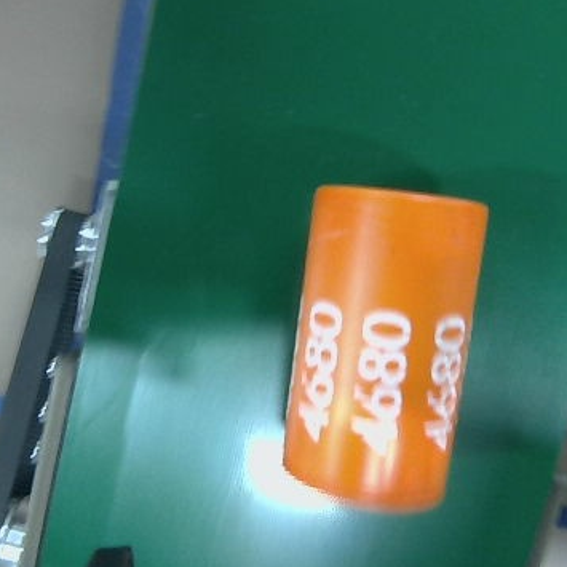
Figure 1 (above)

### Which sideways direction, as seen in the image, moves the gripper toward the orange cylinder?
right

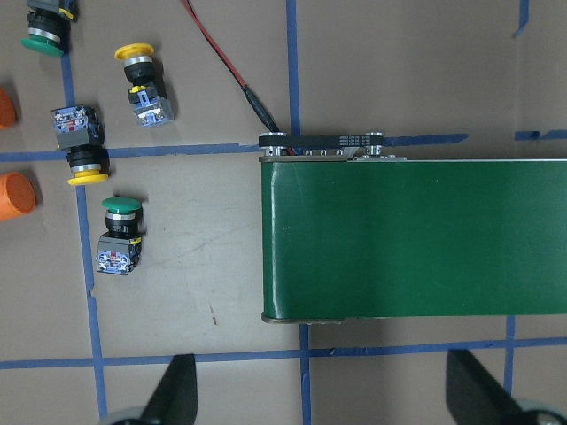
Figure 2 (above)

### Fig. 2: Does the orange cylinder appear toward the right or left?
left

